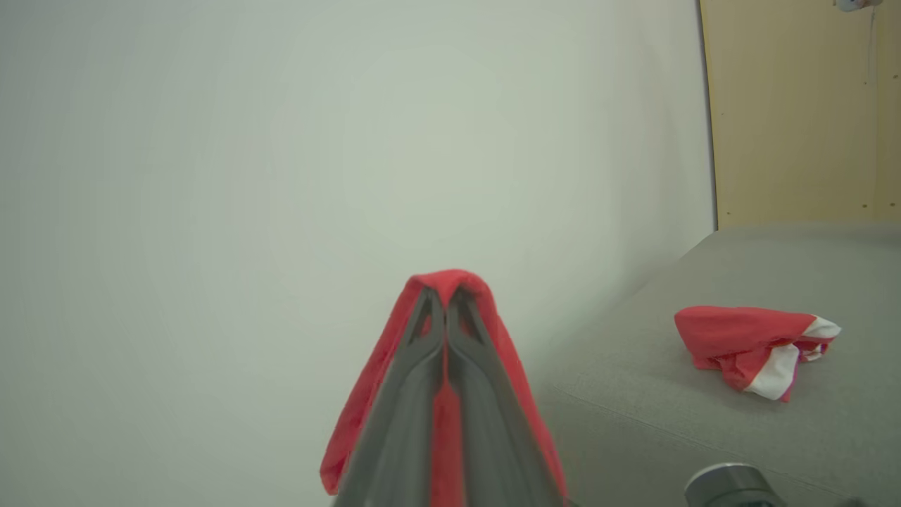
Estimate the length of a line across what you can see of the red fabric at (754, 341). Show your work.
Real span ≈ 9.4 cm
Edges: (753, 380), (755, 308)
Span in the image = sqrt((755 - 753)^2 + (380 - 308)^2) = 72 px
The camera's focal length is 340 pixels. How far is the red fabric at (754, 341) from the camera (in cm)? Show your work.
Distance from the camera = focal length * real span / span in the image = 340 * 9.4 / 72 = 44.4 cm
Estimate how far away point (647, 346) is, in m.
0.61
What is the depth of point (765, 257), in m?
0.80
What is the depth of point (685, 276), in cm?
82.4
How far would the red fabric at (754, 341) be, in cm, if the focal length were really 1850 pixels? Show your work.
Distance from the camera = focal length * real span / span in the image = 1850 * 9.4 / 72 = 241.5 cm
